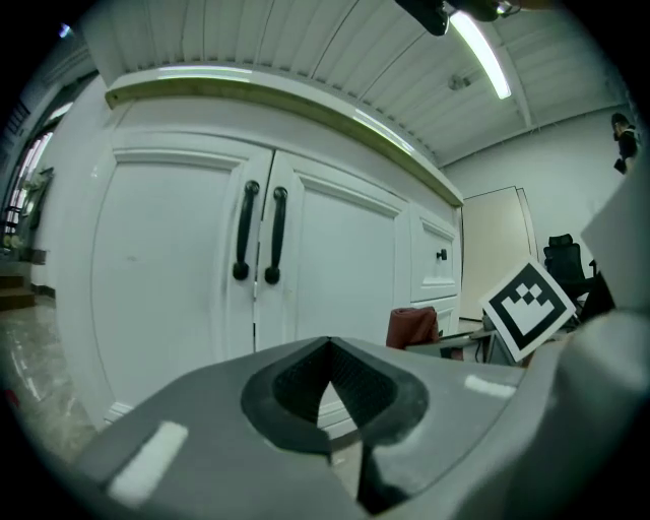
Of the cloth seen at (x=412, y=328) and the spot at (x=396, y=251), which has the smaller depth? the cloth seen at (x=412, y=328)
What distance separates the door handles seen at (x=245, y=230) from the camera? 5.9 inches
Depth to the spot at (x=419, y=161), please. 12.0 inches
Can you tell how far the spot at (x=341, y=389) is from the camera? 3.4 inches
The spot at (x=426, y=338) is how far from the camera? 6.4 inches
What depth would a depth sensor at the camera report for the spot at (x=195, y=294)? 5.6 inches
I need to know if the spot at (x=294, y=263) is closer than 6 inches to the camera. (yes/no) no
